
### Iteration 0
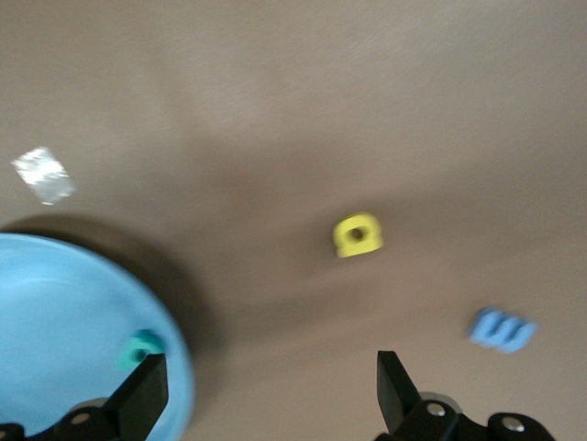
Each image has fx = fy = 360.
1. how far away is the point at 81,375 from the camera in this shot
25.6 centimetres

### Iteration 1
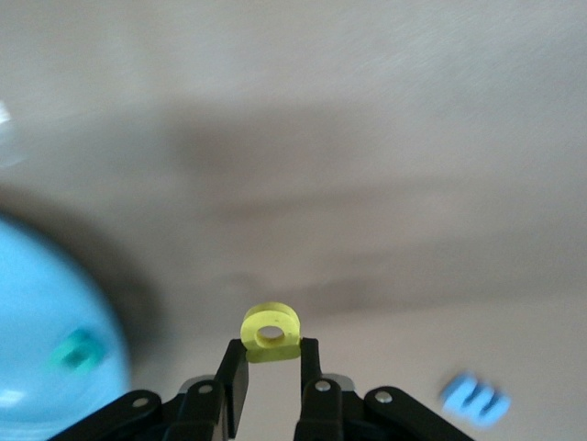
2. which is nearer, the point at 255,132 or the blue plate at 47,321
The point at 255,132
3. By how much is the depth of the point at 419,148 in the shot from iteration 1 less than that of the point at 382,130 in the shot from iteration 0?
3.3 centimetres

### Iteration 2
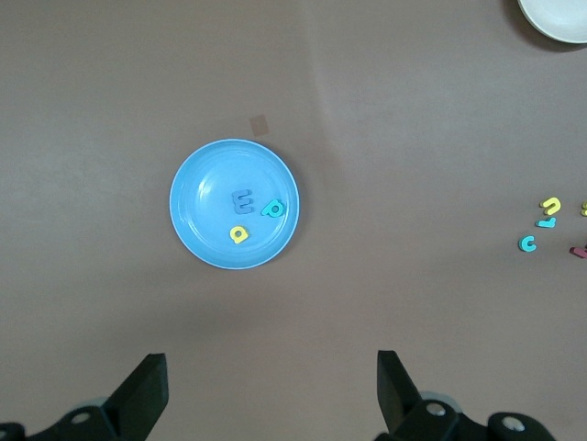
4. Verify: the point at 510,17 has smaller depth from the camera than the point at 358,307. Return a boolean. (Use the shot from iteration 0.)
True
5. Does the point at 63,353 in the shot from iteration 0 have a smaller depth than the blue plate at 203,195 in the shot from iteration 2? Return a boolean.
True
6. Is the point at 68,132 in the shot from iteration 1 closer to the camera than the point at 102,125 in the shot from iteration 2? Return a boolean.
True
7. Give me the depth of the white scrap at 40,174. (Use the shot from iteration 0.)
21.5 centimetres
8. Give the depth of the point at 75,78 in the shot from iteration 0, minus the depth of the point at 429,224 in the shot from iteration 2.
-36.5 centimetres
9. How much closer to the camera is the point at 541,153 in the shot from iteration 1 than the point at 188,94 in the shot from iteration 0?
2.9 centimetres
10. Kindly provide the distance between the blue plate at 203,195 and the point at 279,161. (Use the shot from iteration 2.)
13.3 centimetres
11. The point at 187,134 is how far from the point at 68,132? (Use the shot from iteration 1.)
6.2 centimetres
